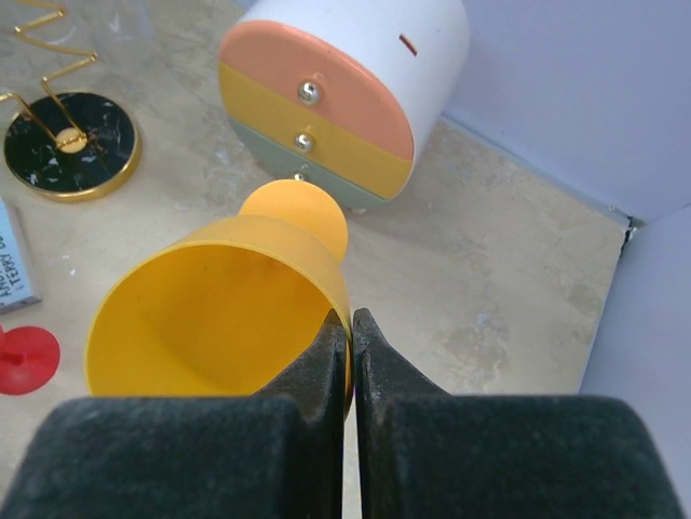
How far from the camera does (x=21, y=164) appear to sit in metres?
0.512

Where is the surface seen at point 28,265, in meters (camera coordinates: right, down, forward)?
(-0.376, 0.000, 0.486)

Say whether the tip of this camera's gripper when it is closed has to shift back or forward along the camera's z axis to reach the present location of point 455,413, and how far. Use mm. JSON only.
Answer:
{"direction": "back", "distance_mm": 116}

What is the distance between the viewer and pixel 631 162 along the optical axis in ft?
1.950

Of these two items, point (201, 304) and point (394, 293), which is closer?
point (201, 304)

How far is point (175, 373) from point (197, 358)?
0.012m

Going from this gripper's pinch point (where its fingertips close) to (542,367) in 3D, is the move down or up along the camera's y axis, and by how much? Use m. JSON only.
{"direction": "down", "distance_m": 0.119}

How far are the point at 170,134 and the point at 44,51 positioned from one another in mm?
218

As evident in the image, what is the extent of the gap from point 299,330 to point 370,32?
0.290m

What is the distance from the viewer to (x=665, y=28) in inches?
17.51

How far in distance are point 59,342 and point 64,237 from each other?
129mm

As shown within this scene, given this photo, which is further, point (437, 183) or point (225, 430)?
point (437, 183)

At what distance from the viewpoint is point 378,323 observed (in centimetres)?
54.3

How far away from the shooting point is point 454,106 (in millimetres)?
660

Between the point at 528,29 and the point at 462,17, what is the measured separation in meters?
0.127

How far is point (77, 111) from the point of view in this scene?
0.544m

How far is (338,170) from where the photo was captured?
0.478 meters

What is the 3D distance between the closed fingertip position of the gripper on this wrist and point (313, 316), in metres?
0.046

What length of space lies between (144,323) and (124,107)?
546 mm

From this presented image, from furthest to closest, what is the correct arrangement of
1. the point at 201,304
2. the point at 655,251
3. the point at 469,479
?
the point at 655,251 > the point at 201,304 > the point at 469,479

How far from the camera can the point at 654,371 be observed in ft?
1.608

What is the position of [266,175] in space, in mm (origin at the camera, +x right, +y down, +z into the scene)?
(-119, -123, 583)

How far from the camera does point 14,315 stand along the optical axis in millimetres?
477

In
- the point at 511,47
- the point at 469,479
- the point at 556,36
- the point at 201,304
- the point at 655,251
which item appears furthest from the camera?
the point at 655,251

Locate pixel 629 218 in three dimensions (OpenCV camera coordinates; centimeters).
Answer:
(44.3, -7.4, 67.0)

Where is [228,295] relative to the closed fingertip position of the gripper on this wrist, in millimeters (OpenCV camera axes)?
(-53, -2, 36)

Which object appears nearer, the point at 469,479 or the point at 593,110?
the point at 469,479
